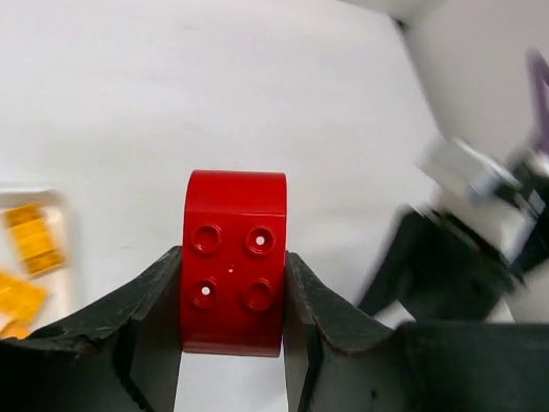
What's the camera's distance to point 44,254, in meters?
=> 0.353 m
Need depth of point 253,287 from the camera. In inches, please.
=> 5.0 in
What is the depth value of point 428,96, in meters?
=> 0.863 m
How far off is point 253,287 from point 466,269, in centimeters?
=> 20.0 cm
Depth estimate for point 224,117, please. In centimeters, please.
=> 54.7 cm
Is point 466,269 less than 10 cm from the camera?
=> no
